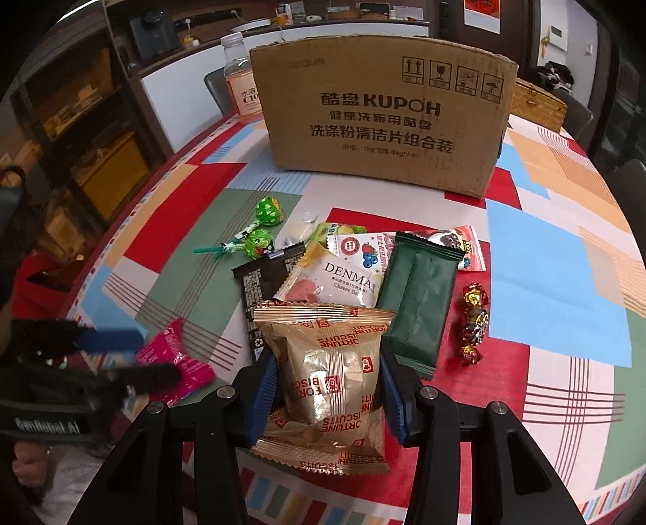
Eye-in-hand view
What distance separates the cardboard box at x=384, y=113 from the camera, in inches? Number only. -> 6.9
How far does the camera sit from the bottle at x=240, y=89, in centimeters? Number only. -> 33.4
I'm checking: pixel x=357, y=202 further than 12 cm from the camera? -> yep
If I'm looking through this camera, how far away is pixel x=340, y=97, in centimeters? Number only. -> 17.4
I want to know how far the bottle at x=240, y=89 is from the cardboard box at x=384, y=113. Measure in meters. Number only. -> 0.327
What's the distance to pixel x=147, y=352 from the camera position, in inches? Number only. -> 5.7
